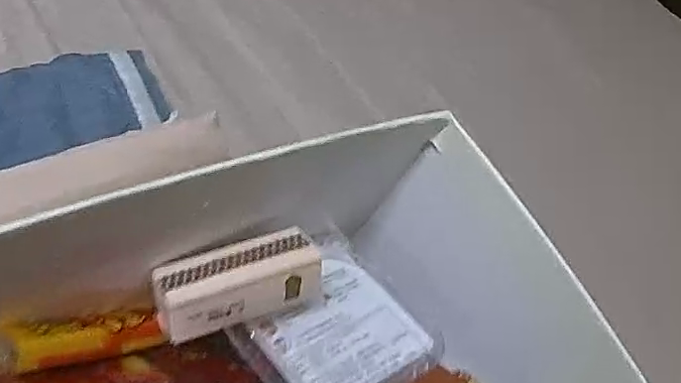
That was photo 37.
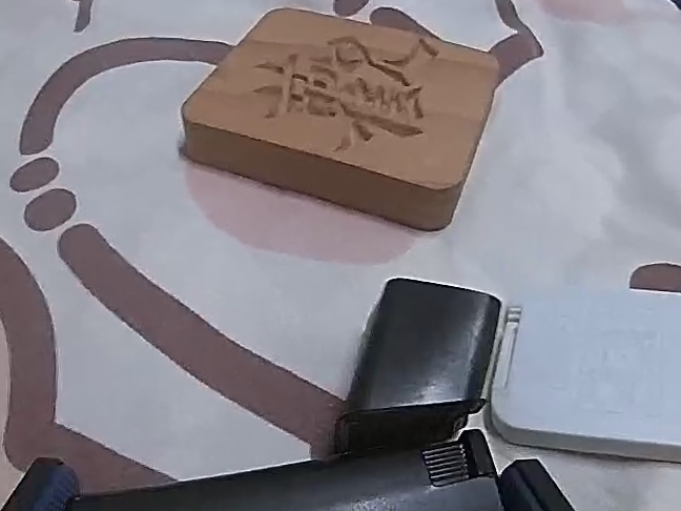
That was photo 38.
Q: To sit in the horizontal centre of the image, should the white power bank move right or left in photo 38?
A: Left
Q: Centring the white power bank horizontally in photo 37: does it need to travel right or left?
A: Right
